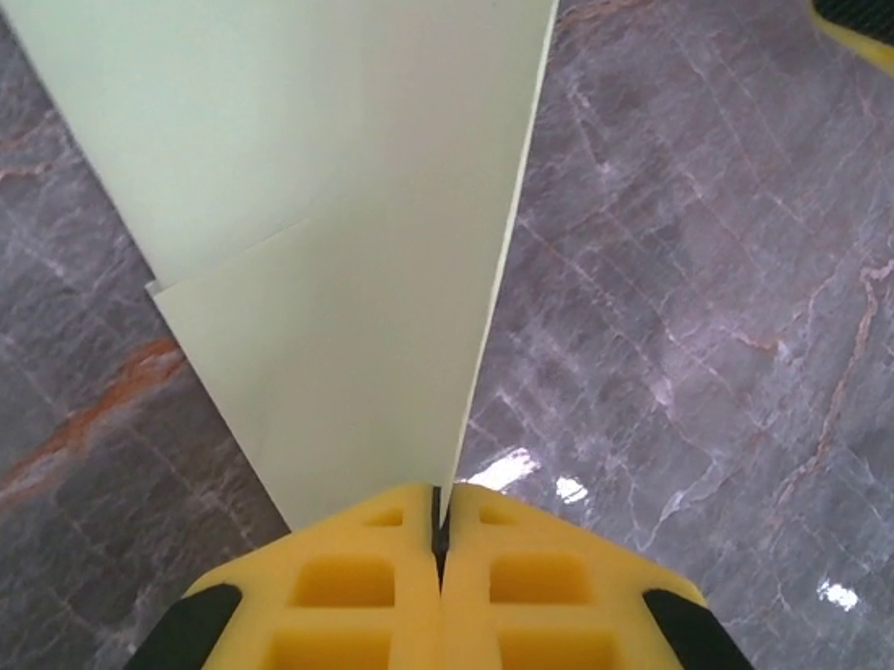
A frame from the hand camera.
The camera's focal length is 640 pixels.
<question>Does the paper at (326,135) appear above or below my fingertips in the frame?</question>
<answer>above</answer>
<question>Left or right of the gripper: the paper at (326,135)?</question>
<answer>left</answer>
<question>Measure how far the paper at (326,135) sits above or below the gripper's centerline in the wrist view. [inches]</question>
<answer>up 1.9 in</answer>
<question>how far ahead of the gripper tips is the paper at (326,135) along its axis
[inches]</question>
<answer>approximately 1.3 in</answer>
